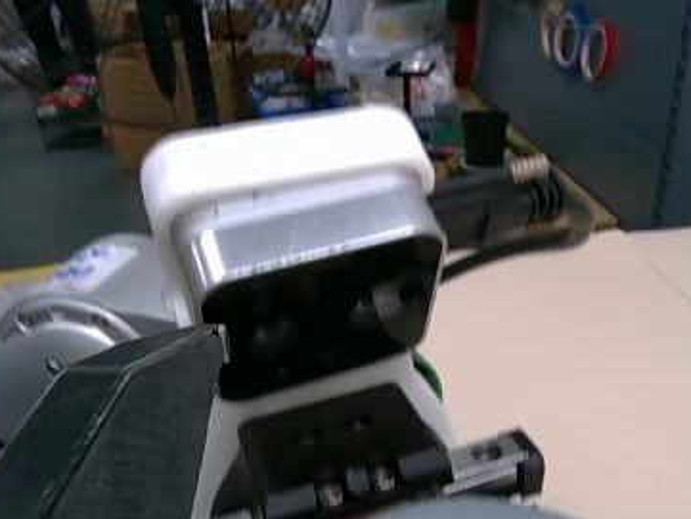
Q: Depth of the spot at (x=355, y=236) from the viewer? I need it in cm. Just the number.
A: 12.3
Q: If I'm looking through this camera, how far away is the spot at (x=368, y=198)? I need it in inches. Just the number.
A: 5.1
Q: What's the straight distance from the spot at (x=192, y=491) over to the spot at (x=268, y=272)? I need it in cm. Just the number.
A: 4.1
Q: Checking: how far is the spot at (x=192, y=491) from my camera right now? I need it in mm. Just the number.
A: 87
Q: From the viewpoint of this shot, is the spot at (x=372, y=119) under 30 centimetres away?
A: yes
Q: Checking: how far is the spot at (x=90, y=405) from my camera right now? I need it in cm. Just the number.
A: 7.1
